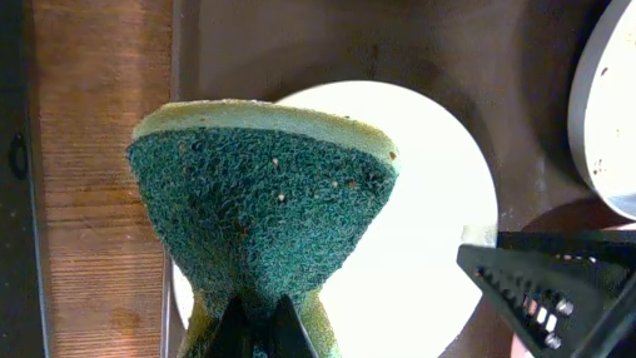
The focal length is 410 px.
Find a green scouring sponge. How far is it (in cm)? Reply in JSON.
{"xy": [267, 175], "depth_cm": 8.0}
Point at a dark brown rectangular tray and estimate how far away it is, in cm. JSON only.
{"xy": [453, 23], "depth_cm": 23.1}
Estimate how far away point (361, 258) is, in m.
0.245
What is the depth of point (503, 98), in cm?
24.9
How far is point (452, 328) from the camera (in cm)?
24.8
